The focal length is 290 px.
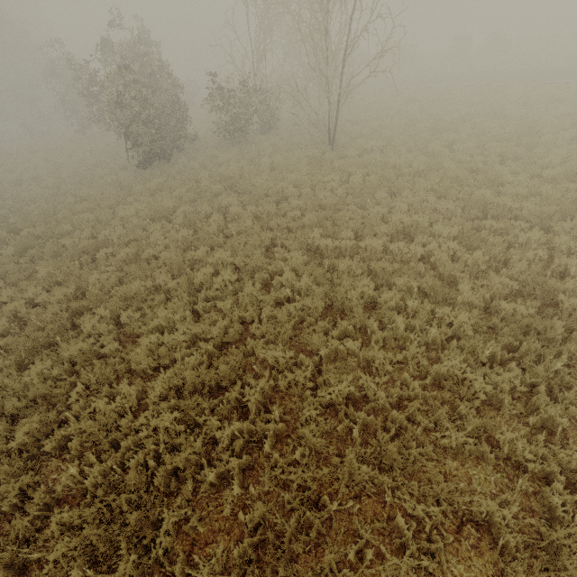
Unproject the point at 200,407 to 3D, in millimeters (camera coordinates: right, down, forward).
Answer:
(-1587, 2156, 5207)

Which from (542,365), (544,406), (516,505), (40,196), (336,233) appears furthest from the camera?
(40,196)

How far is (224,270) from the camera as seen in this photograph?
306 inches

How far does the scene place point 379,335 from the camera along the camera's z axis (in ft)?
18.4

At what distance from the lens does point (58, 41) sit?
81.6 ft

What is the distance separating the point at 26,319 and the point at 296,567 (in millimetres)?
8211

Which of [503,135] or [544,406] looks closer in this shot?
[544,406]

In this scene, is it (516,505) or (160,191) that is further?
(160,191)

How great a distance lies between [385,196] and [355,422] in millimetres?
8106

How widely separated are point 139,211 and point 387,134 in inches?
511

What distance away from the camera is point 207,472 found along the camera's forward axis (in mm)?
4125

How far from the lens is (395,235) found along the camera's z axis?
834cm

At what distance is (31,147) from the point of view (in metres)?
29.2

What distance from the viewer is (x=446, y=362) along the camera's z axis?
4727mm

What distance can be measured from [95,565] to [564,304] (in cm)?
841

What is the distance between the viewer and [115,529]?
3.79 metres

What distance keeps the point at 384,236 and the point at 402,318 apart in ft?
10.5

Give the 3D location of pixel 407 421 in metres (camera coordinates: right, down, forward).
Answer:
(1.89, 2.11, 4.57)

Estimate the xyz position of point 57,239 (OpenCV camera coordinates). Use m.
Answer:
(-8.99, -1.91, 11.22)

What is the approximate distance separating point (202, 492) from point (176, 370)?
2.12 metres

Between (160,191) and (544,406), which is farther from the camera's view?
(160,191)

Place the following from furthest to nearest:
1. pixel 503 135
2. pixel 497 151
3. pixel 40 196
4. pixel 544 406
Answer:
pixel 40 196
pixel 503 135
pixel 497 151
pixel 544 406

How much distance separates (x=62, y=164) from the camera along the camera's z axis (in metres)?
21.1
